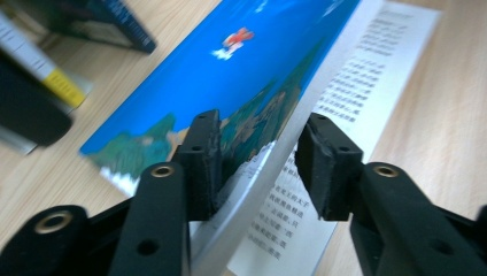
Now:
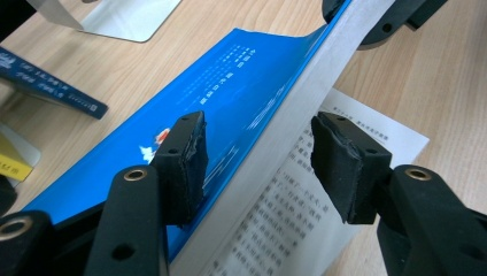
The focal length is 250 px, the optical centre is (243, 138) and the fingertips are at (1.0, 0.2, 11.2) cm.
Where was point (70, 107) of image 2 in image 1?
[123, 39]
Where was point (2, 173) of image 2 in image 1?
[61, 95]
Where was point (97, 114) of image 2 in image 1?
[147, 48]
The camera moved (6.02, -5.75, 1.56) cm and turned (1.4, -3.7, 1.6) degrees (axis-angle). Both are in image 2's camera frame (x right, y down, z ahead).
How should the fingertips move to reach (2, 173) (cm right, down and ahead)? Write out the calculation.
In image 1: (61, 95)
Lens distortion: small
Corrected for the turn = (61, 95) rotated by (-1.4, 3.7, -1.6) degrees = (84, 108)
Disparity in x = 84 - 2 = 82 px
Pixels from centre = 84 - 243 = -159 px
Depth = (focal length * move right - pixels from centre * move ahead) / disparity = (250 * 6.02 - (-159) * 1.56) / 82 = (1505 - (-248.04)) / 82 = 1753.04 / 82 = 21.4 cm
Right of the camera: about -20.8 cm
Down from the camera: about 3.0 cm
Offset = (right, down, depth) - fingertips = (-20.8, 3.0, 21.4) - (1.0, 0.2, 11.2) = (-21.8, 2.8, 10.2) cm
Would closing now pinch that exact spot? no
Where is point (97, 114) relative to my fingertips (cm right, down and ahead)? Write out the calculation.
In image 1: (147, 48)
Lens distortion: small
Corrected for the turn = (147, 48) rotated by (-1.4, 3.7, -1.6) degrees = (164, 59)
Disparity in x = 164 - 97 = 67 px
Pixels from centre = 164 - 243 = -79 px
Depth = (focal length * move right - pixels from centre * move ahead) / disparity = (250 * 6.02 - (-79) * 1.56) / 67 = (1505 - (-123.24)) / 67 = 1628.24 / 67 = 24.3 cm
Right of the camera: about -14.4 cm
Down from the camera: about -2.3 cm
Offset = (right, down, depth) - fingertips = (-14.4, -2.3, 24.3) - (1.0, 0.2, 11.2) = (-15.4, -2.5, 13.1) cm
Would closing now pinch that exact spot? no
